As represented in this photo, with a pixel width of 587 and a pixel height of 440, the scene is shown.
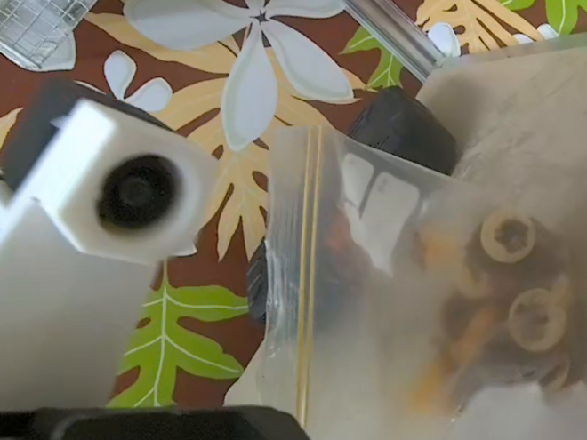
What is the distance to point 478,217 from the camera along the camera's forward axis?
0.335 meters

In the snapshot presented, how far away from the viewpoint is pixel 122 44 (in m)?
0.717

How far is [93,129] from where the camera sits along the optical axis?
0.164 metres

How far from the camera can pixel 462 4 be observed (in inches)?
25.23

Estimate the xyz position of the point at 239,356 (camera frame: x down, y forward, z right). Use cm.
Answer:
(15.3, 79.2, -5.2)

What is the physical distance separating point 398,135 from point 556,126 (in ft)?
0.485

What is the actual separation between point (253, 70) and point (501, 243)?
496mm

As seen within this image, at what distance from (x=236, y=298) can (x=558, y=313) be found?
20.75 inches

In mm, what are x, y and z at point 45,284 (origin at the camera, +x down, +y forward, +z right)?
(14, 173, -56)

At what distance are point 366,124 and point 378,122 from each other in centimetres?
2.3

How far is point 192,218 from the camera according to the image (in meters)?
0.184

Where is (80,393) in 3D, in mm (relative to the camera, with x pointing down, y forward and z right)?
(42, 187, -52)

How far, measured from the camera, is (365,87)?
795 mm

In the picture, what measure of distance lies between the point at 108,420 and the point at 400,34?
67.3cm

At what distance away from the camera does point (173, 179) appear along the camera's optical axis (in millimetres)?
180

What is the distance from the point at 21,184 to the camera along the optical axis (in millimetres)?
173

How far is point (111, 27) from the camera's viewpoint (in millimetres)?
711
